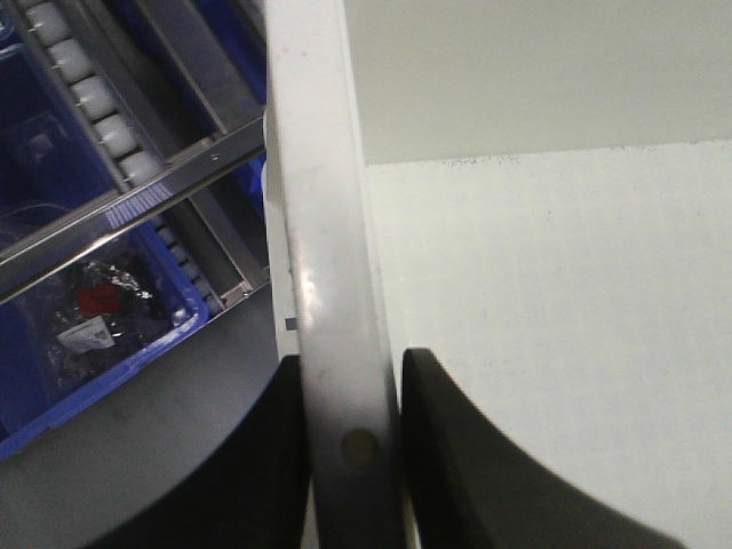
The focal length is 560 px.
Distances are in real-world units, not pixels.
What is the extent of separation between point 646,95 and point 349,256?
0.860ft

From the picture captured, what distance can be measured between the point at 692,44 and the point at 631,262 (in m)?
0.137

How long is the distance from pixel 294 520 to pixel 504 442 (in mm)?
33

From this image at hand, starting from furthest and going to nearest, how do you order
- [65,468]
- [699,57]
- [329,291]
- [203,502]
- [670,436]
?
[65,468] > [670,436] > [699,57] > [329,291] > [203,502]

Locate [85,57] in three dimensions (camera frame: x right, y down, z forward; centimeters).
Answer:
(-22.2, -15.8, 47.6)

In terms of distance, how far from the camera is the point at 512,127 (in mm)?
309

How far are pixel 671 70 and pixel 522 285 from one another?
13.2 centimetres

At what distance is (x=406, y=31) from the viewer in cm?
20.8

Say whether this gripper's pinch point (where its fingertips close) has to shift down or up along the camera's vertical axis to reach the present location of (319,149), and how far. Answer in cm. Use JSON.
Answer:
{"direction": "up", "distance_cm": 4.7}

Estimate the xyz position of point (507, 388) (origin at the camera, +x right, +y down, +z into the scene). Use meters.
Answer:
(0.085, 0.078, 0.312)

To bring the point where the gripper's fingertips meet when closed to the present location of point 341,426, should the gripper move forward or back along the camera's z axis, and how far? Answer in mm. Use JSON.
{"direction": "back", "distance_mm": 30}

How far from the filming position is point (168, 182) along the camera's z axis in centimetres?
46.0

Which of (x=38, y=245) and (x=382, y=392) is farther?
(x=38, y=245)

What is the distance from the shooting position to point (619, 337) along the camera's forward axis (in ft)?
1.077

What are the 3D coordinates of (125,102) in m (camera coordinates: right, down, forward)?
(-0.186, -0.119, 0.467)

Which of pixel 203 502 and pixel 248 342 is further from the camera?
pixel 248 342

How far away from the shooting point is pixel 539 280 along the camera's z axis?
33.1cm

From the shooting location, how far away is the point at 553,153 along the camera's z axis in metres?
0.348

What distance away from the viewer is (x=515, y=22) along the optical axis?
0.217 metres

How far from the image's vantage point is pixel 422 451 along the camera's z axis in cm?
8.1

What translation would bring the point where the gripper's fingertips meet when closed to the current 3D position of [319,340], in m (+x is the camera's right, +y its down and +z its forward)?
(-0.006, -0.015, -0.028)

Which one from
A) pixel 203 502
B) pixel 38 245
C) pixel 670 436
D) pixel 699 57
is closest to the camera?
pixel 203 502

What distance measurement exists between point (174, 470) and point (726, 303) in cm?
103.1

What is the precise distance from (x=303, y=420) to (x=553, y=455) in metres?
0.259

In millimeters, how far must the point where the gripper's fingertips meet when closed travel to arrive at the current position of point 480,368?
209

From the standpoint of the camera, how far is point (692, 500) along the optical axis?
12.23 inches

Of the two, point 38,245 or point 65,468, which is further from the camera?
point 65,468
